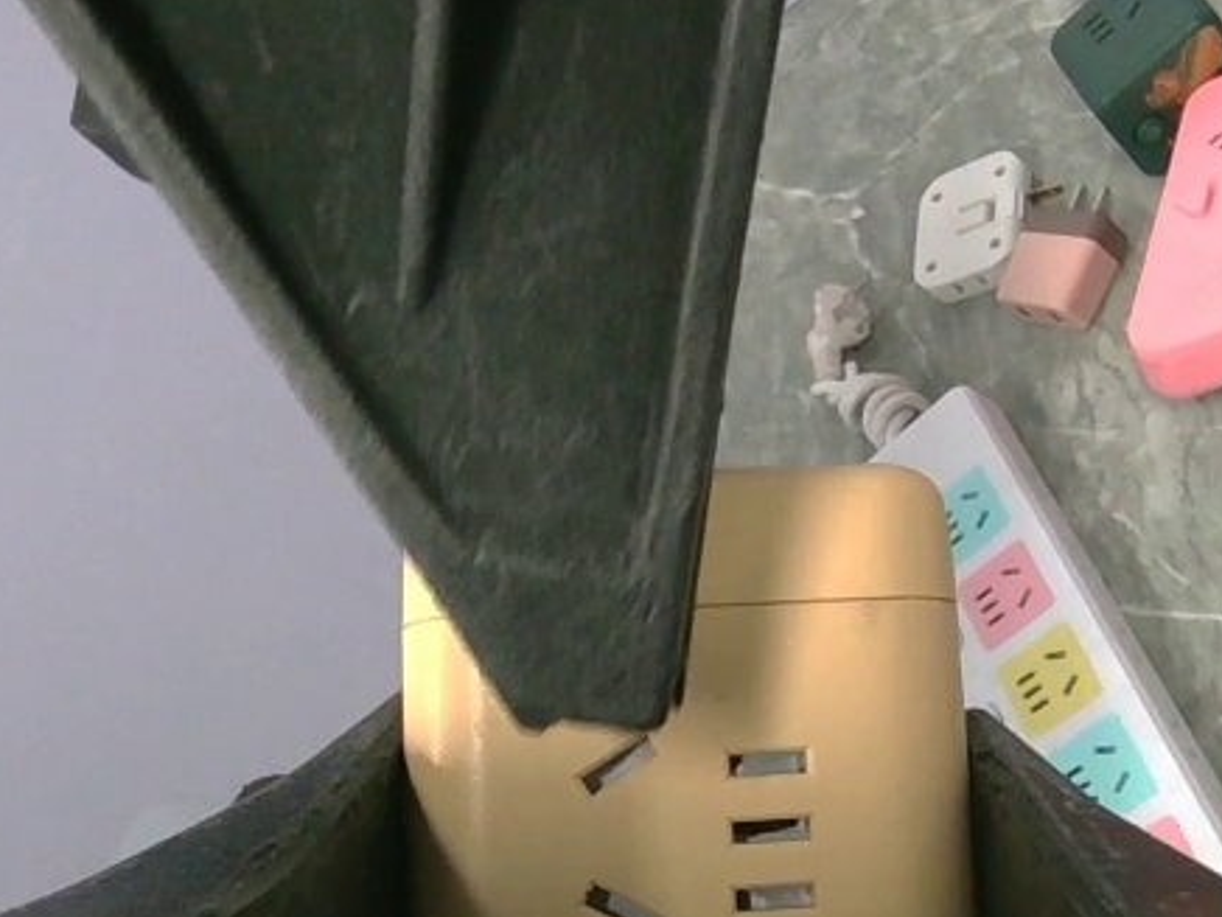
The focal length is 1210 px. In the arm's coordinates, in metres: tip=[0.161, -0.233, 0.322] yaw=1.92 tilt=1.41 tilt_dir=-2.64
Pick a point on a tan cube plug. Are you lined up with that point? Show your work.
Tan cube plug: pixel (688, 884)
Where the gripper would land if lowered straight down: (712, 727)
Offset right in the image ≈ 0.015 m
Offset up in the image ≈ -0.025 m
Image right, in the arm's axes = (cos(yaw), sin(yaw)) = (cos(1.92), sin(1.92)) = (-0.342, 0.940)
Image up, in the arm's axes = (-sin(yaw), cos(yaw)) = (-0.940, -0.342)
Move = offset right × image right + offset up × image up = 0.015 × (-0.342, 0.940) + (-0.025) × (-0.940, -0.342) = (0.018, 0.023) m
Target = tip + move = (0.161, -0.233) + (0.018, 0.023) = (0.179, -0.210) m
Length of the move = √(0.018² + 0.023²) = 0.029 m
Lined up (within 0.02 m)? 0.029 ≥ 0.02, so no
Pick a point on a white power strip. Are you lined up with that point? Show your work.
White power strip: pixel (1058, 674)
Where the gripper would land if lowered straight down: (712, 727)
Offset right in the image ≈ -0.099 m (measured in the arm's xy plane; from this camera angle, the point appears right of the landing spot)
Offset up in the image ≈ 0.119 m
Image right, in the arm's axes = (cos(yaw), sin(yaw)) = (cos(1.92), sin(1.92)) = (-0.342, 0.940)
Image up, in the arm's axes = (-sin(yaw), cos(yaw)) = (-0.940, -0.342)
Move = offset right × image right + offset up × image up = -0.099 × (-0.342, 0.940) + 0.119 × (-0.940, -0.342) = (-0.078, -0.134) m
Target = tip + move = (0.161, -0.233) + (-0.078, -0.134) = (0.083, -0.367) m
Length of the move = √((-0.078)² + (-0.134)²) = 0.155 m
Lined up (within 0.02 m)? 0.155 ≥ 0.02, so no
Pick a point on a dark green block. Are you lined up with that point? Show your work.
Dark green block: pixel (1139, 46)
Where the gripper would land if lowered straight down: (712, 727)
Offset right in the image ≈ -0.016 m (measured in the arm's xy plane; from this camera angle, the point appears right of the landing spot)
Offset up in the image ≈ 0.356 m
Image right, in the arm's axes = (cos(yaw), sin(yaw)) = (cos(1.92), sin(1.92)) = (-0.342, 0.940)
Image up, in the arm's axes = (-sin(yaw), cos(yaw)) = (-0.940, -0.342)
Move = offset right × image right + offset up × image up = -0.016 × (-0.342, 0.940) + 0.356 × (-0.940, -0.342) = (-0.329, -0.137) m
Target = tip + move = (0.161, -0.233) + (-0.329, -0.137) = (-0.168, -0.370) m
Length of the move = √((-0.329)² + (-0.137)²) = 0.356 m
Lined up (within 0.02 m)? 0.356 ≥ 0.02, so no
